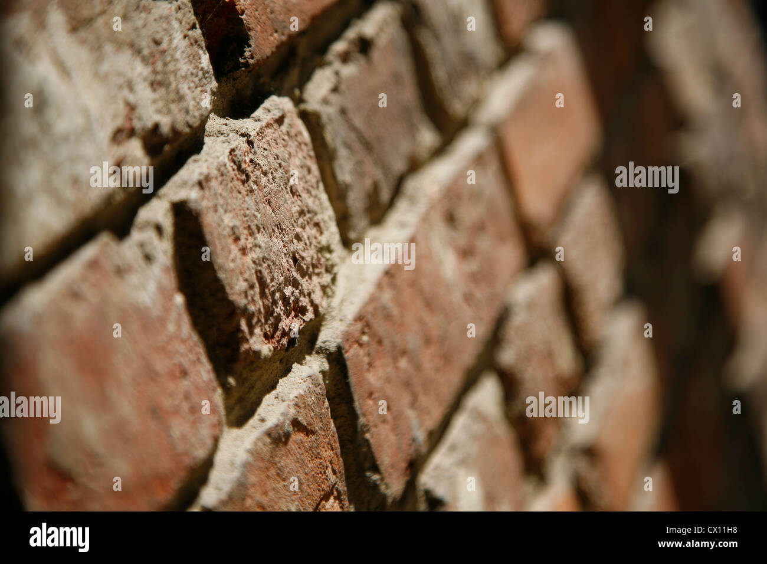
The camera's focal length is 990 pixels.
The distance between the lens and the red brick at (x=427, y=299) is 30.5 centimetres.
